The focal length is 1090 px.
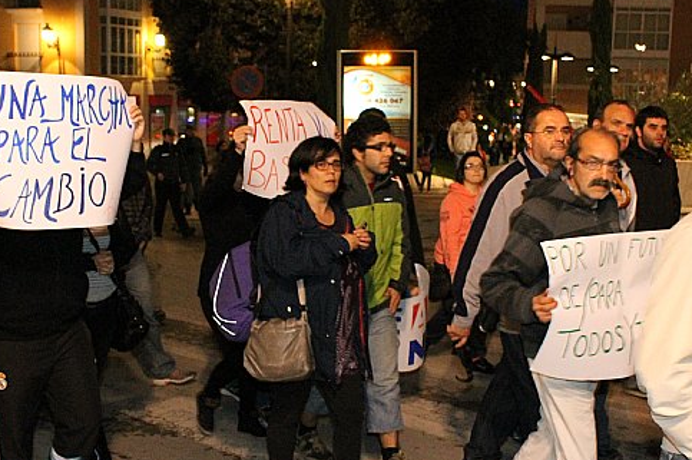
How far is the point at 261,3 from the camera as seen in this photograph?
32.9 meters

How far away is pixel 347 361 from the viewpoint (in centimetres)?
517

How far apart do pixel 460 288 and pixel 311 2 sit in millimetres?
26346

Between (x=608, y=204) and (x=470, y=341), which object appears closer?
(x=608, y=204)

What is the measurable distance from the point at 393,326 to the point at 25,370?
2.07 meters

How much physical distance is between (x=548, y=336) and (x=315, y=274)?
1.20 metres

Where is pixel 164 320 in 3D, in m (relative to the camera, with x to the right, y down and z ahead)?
(-1.68, 0.83, 10.01)

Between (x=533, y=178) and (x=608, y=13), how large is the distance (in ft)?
90.7

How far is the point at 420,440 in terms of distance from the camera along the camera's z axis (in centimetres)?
657

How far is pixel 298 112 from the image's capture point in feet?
23.1

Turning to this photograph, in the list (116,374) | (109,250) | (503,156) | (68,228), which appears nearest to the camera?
(68,228)

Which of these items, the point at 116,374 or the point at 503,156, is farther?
the point at 503,156

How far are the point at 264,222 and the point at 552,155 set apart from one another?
5.41ft

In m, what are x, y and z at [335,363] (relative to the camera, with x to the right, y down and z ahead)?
(-0.05, 0.63, 5.14)

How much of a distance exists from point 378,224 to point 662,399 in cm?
287

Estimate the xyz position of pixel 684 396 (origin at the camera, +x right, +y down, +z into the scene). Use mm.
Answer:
(944, 464, 3032)

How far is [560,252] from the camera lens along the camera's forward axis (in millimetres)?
4425

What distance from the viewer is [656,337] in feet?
10.1

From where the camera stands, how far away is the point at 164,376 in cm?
790

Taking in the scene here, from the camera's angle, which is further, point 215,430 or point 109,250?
point 215,430

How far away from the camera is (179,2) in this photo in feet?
123

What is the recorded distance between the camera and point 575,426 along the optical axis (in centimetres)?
450

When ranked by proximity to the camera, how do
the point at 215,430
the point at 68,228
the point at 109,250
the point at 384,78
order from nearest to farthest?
the point at 68,228 → the point at 109,250 → the point at 215,430 → the point at 384,78
